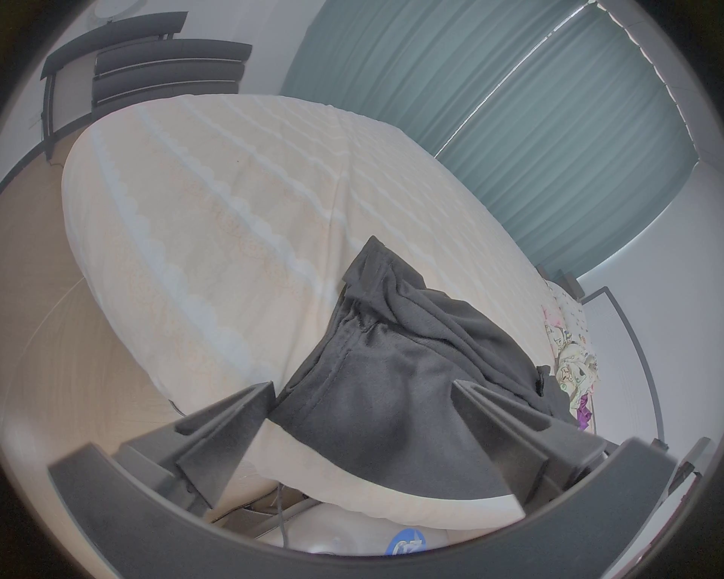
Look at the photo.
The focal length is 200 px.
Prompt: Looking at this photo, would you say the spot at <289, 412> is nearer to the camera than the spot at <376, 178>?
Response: Yes

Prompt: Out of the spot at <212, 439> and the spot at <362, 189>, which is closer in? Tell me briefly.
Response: Looks like the spot at <212, 439>.

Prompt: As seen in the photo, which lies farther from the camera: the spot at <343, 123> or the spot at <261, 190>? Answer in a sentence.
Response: The spot at <343, 123> is farther.

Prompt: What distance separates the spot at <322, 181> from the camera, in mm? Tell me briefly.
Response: 229 millimeters from the camera.

